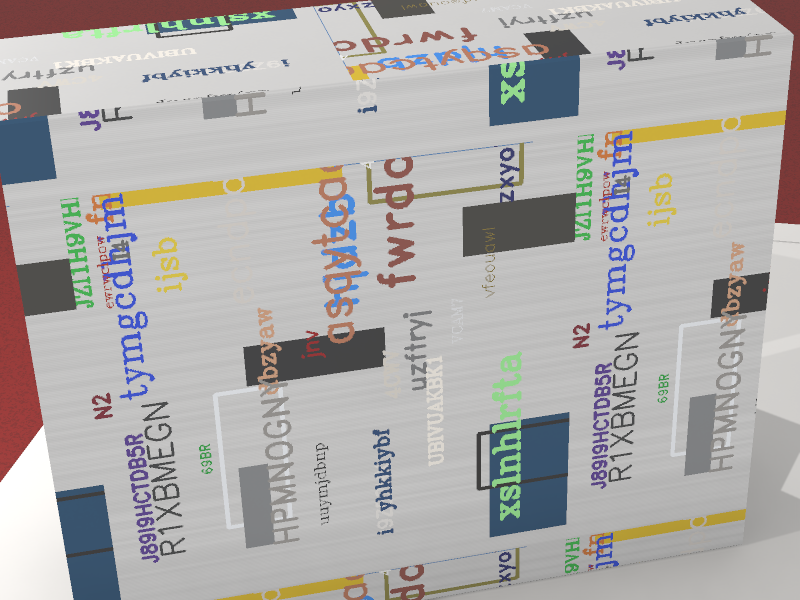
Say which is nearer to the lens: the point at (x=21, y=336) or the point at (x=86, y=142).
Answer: point at (x=86, y=142)
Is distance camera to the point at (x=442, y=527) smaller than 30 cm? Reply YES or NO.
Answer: NO.
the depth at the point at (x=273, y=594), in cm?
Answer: 45.1
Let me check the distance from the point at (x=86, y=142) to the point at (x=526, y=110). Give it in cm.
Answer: 10.8
